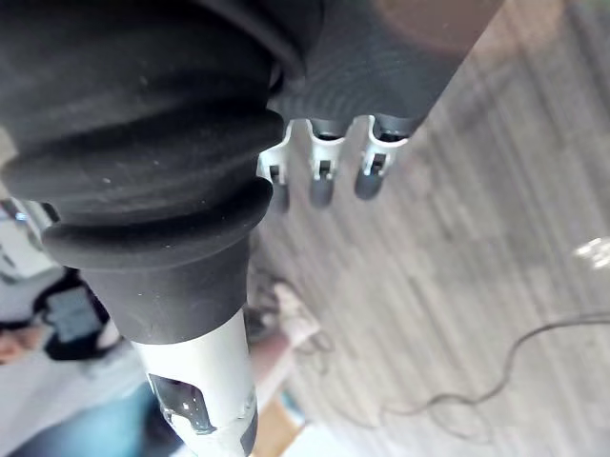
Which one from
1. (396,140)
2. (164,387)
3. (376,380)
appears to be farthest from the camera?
(376,380)

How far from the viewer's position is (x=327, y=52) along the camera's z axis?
2.59 inches

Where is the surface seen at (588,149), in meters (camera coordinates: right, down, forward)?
(0.465, -0.138, 0.467)

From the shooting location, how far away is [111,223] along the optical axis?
0.061m

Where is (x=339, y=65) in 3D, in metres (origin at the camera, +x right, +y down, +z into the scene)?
(0.010, -0.041, 0.071)

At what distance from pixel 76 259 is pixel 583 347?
873 millimetres

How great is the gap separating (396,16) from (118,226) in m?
0.076

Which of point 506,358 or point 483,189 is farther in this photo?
point 506,358

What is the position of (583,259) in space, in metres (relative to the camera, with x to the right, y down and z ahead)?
(0.525, 0.045, 0.537)

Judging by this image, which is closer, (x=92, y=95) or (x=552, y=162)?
(x=92, y=95)

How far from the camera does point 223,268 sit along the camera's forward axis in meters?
0.078

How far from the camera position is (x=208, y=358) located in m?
0.094

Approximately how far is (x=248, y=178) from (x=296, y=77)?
26 millimetres

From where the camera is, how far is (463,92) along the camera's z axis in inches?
21.66

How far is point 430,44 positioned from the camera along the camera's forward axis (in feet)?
0.227

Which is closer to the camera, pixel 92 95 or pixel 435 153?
pixel 92 95

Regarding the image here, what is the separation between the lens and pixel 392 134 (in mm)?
131

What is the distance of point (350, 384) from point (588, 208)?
1155 millimetres

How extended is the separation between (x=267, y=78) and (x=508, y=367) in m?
0.974

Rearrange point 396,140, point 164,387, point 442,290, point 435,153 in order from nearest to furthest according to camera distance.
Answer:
point 164,387 → point 396,140 → point 435,153 → point 442,290

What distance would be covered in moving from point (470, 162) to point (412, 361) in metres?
0.703

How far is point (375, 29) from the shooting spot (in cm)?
6.0

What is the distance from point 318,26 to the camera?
57 mm
